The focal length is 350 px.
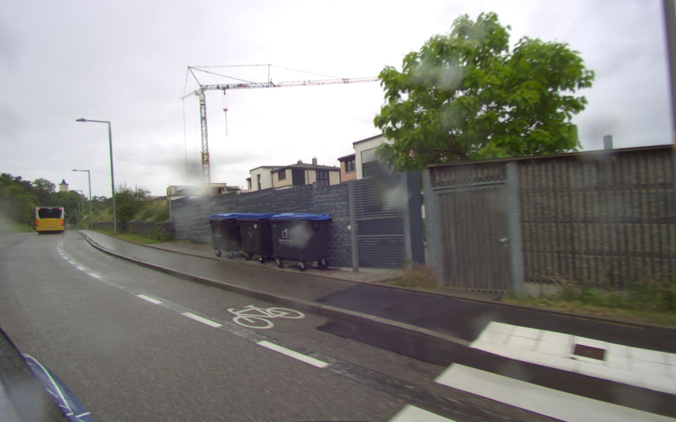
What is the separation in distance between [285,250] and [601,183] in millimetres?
6136

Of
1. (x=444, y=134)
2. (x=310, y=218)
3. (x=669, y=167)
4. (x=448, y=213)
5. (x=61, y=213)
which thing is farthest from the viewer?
(x=61, y=213)

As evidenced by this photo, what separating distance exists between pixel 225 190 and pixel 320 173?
3752cm

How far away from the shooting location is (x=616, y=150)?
5493 millimetres

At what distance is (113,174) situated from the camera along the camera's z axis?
25503 millimetres

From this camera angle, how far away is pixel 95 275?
9.68 meters

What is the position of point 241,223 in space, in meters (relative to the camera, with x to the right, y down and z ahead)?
(-2.54, 0.37, 9.78)

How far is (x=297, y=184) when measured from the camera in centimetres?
4230

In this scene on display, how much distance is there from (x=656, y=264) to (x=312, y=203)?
6.79 meters

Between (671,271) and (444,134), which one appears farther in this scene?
(444,134)

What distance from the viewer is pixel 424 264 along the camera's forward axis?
7.07 metres

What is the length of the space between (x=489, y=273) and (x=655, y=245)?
2.37m

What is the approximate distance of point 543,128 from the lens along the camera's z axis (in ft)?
31.1

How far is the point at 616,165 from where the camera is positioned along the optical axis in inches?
214

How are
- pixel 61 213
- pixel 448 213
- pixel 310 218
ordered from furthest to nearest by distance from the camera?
pixel 61 213 > pixel 310 218 > pixel 448 213

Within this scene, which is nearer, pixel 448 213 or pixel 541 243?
pixel 541 243

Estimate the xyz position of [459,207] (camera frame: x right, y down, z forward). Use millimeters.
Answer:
(2470, -44, 6825)

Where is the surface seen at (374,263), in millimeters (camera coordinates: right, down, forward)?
(956, 1194, 8058)

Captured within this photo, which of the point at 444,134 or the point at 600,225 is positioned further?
the point at 444,134

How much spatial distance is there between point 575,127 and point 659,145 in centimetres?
445

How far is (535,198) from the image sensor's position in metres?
6.05

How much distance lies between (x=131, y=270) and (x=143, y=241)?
1058cm

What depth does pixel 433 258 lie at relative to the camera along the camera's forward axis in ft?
23.0
